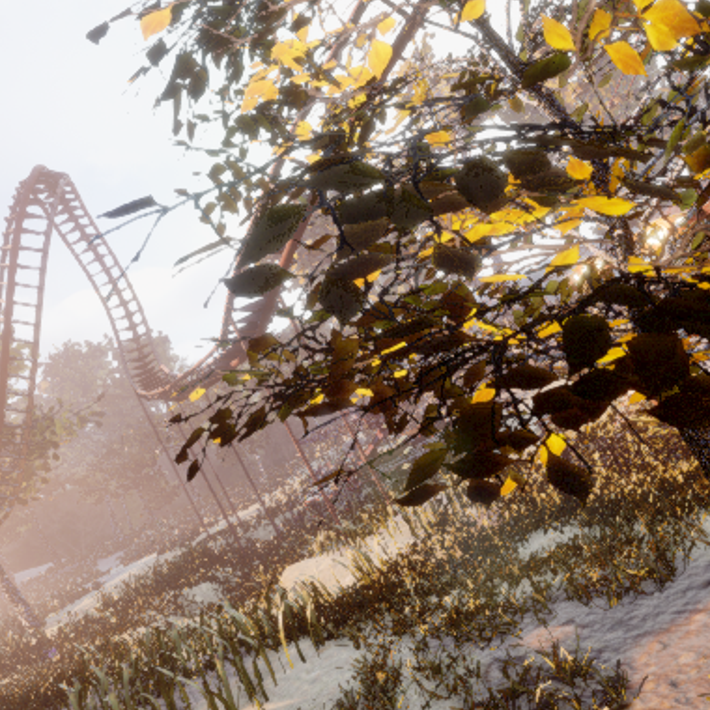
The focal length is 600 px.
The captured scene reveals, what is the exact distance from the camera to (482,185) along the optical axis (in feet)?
6.16

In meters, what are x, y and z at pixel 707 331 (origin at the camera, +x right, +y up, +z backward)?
(0.97, 0.06, -1.81)

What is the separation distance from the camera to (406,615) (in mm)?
8753

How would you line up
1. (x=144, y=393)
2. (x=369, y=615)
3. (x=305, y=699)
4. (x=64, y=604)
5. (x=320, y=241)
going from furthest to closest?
(x=64, y=604), (x=144, y=393), (x=369, y=615), (x=305, y=699), (x=320, y=241)

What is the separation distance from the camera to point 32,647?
81.2 ft

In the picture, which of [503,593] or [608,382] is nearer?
[608,382]

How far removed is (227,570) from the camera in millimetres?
26176

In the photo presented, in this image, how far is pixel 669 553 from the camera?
7.82 metres

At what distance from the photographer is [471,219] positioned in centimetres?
276

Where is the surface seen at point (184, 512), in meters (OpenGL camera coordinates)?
(-22.55, -20.77, -74.88)

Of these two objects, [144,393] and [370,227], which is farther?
[144,393]

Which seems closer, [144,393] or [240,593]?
[240,593]

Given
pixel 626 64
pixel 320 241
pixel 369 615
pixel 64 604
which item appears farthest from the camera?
pixel 64 604

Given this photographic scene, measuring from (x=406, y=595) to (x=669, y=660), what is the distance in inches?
206

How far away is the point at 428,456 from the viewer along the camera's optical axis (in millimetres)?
2788

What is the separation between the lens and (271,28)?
3392mm

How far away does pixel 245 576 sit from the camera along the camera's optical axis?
25489 mm

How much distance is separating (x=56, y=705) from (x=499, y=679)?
1056cm

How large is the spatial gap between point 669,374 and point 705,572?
689 centimetres

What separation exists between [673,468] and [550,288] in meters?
10.3

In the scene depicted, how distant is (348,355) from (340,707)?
5607 mm

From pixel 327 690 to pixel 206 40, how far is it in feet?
25.0

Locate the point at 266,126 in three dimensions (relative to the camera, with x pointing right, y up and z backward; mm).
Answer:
(-670, 1646, -4397)
